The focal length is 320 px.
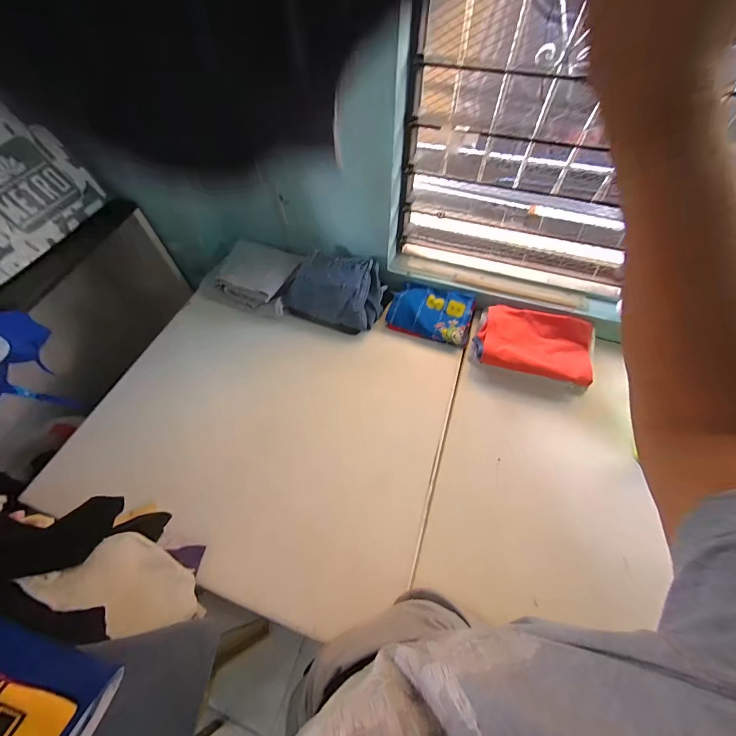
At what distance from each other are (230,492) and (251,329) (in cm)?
42.0

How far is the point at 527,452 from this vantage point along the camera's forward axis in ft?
2.13

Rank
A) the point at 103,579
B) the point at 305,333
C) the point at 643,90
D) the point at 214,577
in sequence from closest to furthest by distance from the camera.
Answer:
the point at 643,90 → the point at 103,579 → the point at 214,577 → the point at 305,333

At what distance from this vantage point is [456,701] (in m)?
0.22

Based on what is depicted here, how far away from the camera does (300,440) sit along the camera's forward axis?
0.86 m

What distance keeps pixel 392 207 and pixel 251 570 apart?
2.928 feet

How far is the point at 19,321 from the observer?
0.62m

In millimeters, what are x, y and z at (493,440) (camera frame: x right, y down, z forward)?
(278, 161, 706)

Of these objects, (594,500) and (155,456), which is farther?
(155,456)

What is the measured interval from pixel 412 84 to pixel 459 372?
1.951 feet

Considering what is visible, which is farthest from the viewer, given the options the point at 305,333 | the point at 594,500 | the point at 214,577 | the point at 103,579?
the point at 305,333

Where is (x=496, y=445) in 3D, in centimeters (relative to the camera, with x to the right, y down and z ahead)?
(28.2, 17.0, 70.1)

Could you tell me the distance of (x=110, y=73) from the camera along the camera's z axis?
2.231ft

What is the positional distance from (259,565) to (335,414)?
0.39 m

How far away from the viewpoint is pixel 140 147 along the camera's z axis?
2.538ft

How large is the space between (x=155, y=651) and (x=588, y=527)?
72.0 centimetres

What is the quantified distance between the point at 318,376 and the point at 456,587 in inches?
23.50

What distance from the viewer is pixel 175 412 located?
0.75 meters

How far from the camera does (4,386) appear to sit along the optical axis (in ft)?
2.13

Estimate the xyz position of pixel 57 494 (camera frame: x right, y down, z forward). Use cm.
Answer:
(-59.7, 24.3, 61.3)

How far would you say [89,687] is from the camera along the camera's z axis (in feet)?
1.13

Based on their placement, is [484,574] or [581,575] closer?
[581,575]

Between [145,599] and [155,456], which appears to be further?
[155,456]
